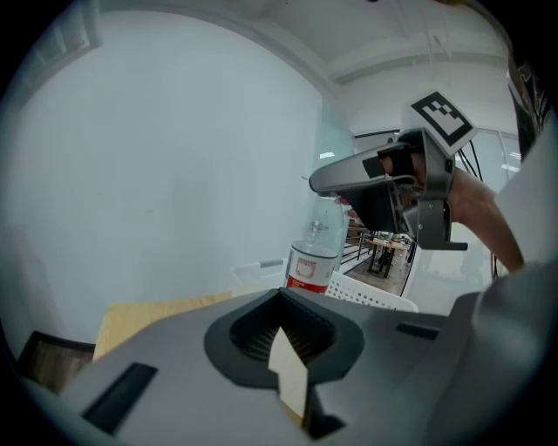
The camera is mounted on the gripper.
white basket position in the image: [370, 295]
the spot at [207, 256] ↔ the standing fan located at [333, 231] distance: can't see any standing fan
